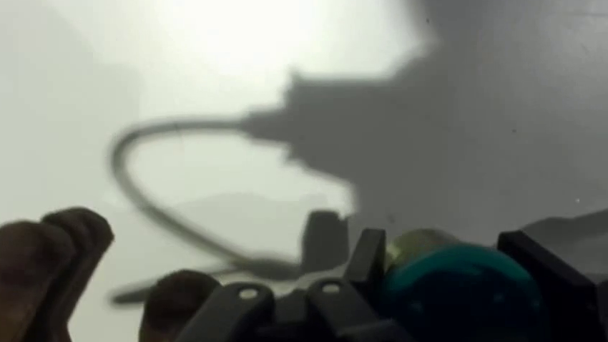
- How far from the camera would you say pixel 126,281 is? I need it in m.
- about 0.271 m
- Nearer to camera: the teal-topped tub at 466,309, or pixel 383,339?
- pixel 383,339
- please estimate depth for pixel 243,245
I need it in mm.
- about 265 mm
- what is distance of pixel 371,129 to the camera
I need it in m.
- about 0.250 m
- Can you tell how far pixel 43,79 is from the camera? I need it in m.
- about 0.251 m
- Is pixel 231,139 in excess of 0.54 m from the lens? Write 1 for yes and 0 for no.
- 0
